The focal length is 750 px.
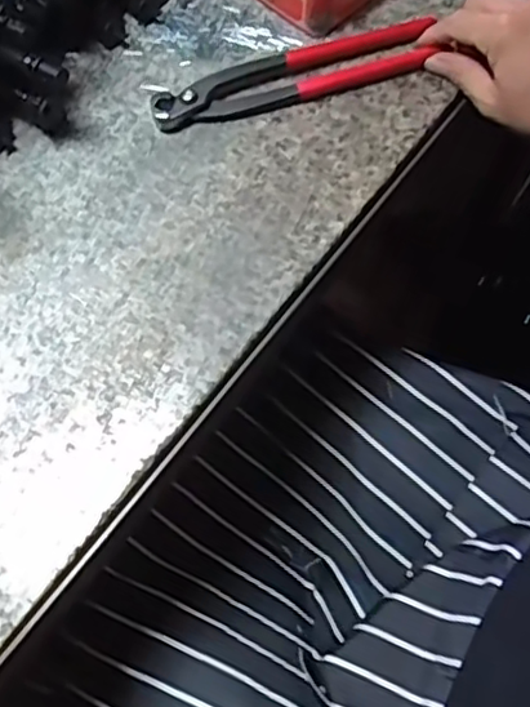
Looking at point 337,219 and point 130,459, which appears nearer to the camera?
point 130,459

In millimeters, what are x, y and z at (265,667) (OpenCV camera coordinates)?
(-1, 193, 495)

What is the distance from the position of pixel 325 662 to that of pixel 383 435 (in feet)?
0.488

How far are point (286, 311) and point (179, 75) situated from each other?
185 millimetres

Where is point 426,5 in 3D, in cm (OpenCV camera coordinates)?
(11.2, -24.1, 50.0)

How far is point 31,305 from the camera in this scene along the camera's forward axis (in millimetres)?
423

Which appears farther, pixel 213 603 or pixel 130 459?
pixel 213 603

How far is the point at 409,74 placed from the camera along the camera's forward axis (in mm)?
480

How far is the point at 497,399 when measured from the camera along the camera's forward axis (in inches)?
21.29

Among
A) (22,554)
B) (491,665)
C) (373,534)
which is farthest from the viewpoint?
(373,534)

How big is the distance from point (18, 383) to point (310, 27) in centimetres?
29.5

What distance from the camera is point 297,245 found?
1.426 ft

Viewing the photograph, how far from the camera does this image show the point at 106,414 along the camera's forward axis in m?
0.398

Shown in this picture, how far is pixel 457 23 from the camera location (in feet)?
1.460

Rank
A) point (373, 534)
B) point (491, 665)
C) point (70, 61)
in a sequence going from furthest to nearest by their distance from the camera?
point (373, 534) → point (70, 61) → point (491, 665)

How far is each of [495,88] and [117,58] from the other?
9.68 inches

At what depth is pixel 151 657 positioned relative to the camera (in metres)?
0.490

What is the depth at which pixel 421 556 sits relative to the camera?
522 mm

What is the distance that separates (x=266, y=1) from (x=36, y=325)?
274 mm

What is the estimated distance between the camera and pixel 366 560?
1.776 feet

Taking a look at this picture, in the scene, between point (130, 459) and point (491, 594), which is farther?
point (491, 594)

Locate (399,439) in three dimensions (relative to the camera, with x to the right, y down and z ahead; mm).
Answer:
(93, 58, 539)

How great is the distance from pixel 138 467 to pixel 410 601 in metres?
0.209
